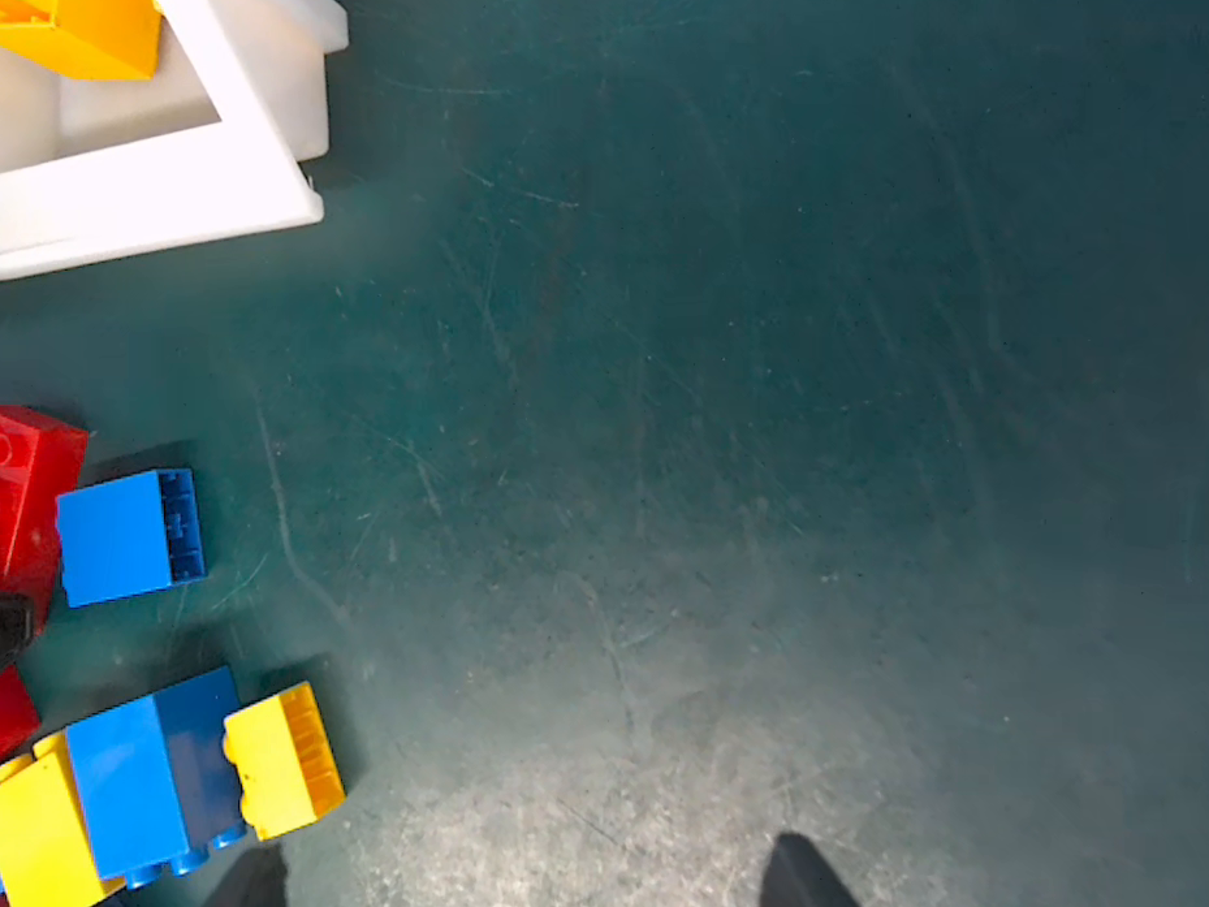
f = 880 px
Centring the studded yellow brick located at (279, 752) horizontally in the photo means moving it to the right.
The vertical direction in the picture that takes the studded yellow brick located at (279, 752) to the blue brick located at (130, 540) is up.
